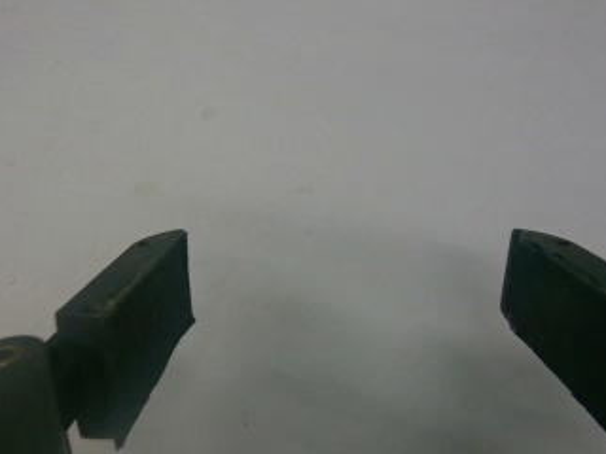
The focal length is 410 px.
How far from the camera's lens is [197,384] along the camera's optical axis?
0.380 feet

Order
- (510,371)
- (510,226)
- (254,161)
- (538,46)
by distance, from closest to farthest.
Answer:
(510,371) < (510,226) < (254,161) < (538,46)

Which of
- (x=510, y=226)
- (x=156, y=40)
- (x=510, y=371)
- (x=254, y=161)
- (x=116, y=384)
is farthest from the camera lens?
(x=156, y=40)

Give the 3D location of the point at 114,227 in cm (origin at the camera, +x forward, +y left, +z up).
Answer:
(14.6, 6.7, 0.0)

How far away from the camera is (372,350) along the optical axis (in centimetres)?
11.9

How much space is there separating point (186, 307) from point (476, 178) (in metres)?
0.113

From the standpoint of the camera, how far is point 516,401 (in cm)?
10.9

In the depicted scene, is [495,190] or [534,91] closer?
[495,190]

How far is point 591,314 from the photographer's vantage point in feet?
0.234

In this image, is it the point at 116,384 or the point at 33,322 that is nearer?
the point at 116,384

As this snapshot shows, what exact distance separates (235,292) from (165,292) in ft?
0.163

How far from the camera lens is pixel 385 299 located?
127mm

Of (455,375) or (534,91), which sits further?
(534,91)

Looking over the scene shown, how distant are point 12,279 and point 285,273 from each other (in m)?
0.091

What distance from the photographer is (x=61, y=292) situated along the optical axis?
133 millimetres

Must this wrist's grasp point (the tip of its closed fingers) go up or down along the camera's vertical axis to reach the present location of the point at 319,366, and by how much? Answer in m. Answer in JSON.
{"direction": "down", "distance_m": 0.031}

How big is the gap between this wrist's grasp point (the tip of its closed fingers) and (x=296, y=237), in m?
0.031

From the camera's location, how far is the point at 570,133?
161 millimetres

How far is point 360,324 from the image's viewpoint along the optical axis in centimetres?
12.3

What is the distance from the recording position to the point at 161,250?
0.270ft

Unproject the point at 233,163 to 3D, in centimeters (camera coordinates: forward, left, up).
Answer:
(16.0, 2.7, 2.5)

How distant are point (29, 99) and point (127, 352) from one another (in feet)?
0.569

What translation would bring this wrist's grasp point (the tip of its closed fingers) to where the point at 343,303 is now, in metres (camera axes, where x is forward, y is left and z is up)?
(0.015, -0.002, -0.015)

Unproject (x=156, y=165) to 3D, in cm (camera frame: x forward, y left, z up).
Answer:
(16.1, 5.7, 2.4)

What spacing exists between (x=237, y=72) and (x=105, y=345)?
15.7 cm

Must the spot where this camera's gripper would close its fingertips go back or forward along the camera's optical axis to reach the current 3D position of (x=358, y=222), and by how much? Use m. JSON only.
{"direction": "forward", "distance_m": 0.031}

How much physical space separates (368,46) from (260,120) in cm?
7.0
